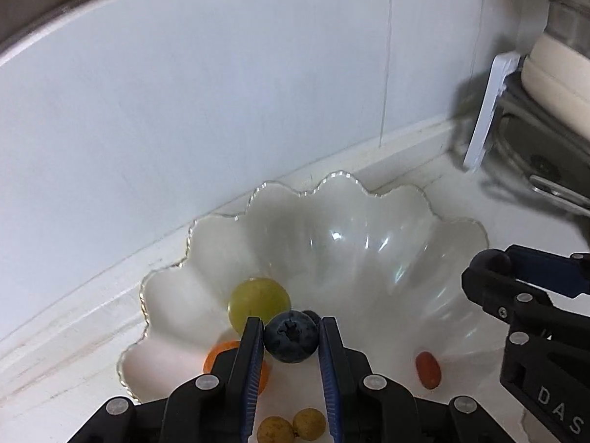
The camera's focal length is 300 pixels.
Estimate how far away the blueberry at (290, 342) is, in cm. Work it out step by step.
Real size ≈ 2.2 cm
Edge pixels: (290, 363), (291, 310)
Size in the image = √((291 − 290)² + (363 − 310)²) = 53 px
Depth = focal length × real size / size in the image = 300 × 2.2 / 53 = 12.5 cm
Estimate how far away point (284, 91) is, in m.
0.206
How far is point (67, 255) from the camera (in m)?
0.188
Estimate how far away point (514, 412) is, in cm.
17.2
